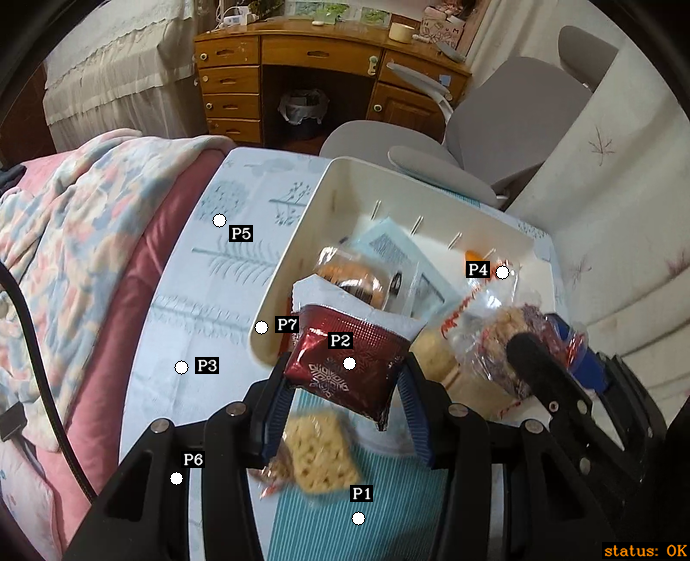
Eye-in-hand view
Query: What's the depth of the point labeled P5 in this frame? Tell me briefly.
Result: It's about 33.0 cm away.
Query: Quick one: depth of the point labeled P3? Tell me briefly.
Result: About 25.2 cm from the camera.
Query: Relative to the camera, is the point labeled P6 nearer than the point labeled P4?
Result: Yep
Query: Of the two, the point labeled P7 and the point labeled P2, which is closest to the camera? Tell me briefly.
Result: The point labeled P2 sits closer.
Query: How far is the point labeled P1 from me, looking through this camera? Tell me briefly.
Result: It's roughly 21.6 cm from the lens.
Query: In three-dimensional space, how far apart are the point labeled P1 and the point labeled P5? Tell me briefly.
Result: It comes to 41.2 cm.
